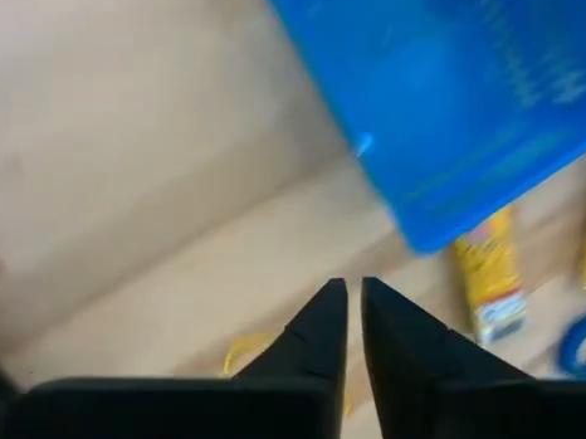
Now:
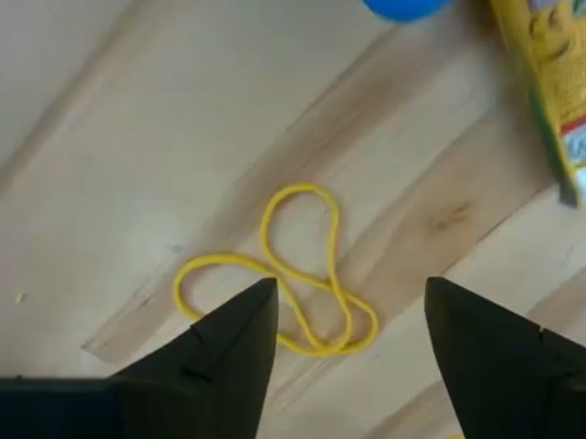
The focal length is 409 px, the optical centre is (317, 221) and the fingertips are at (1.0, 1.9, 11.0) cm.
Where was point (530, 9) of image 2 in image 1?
[467, 242]
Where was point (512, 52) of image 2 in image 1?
[456, 259]
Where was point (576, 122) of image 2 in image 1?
[482, 303]
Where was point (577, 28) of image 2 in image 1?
[489, 255]
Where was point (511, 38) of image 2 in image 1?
[456, 254]
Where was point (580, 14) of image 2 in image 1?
[490, 249]
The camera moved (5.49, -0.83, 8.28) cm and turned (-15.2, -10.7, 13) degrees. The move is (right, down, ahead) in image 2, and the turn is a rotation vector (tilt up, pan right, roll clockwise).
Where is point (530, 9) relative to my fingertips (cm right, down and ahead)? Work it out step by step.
Match in image 1: (467, 242)
Lens distortion: small
Corrected for the turn = (467, 242) rotated by (15.2, 10.7, -13) degrees = (556, 81)
Shift in y = 81 - 9 = 72 px
Pixels from centre = 81 - 221 = -140 px
Depth = (focal length * move down - pixels from centre * move ahead) / shift = (409 * (-0.83) - (-140) * 8.28) / 72 = (-339.47 - (-1159.2)) / 72 = 819.73 / 72 = 11.4 cm
Right of the camera = (x - centre x) * depth / focal length = (530 - 317) * 11.4 / 409 = 5.9 cm
Down from the camera = (y - centre y) * depth / focal length = (9 - 221) * 11.4 / 409 = -5.9 cm
From the fingertips = (right, down, depth) - fingertips = (5.9, -5.9, 11.4) - (1.0, 1.9, 11.0) = (4.9, -7.8, 0.4) cm
Between the fingers? no
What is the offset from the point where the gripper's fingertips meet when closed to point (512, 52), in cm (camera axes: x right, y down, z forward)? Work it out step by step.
Match in image 1: (456, 259)
Lens distortion: small
Corrected for the turn = (456, 259) rotated by (15.2, 10.7, -13) degrees = (545, 103)
Shift in y = 103 - 52 = 51 px
Pixels from centre = 103 - 221 = -118 px
Depth = (focal length * move down - pixels from centre * move ahead) / shift = (409 * (-0.83) - (-118) * 8.28) / 51 = (-339.47 - (-977.04)) / 51 = 637.57 / 51 = 12.5 cm
Right of the camera = (x - centre x) * depth / focal length = (512 - 317) * 12.5 / 409 = 6.0 cm
Down from the camera = (y - centre y) * depth / focal length = (52 - 221) * 12.5 / 409 = -5.2 cm
From the fingertips = (right, down, depth) - fingertips = (6.0, -5.2, 12.5) - (1.0, 1.9, 11.0) = (5.0, -7.1, 1.5) cm
Between the fingers? no
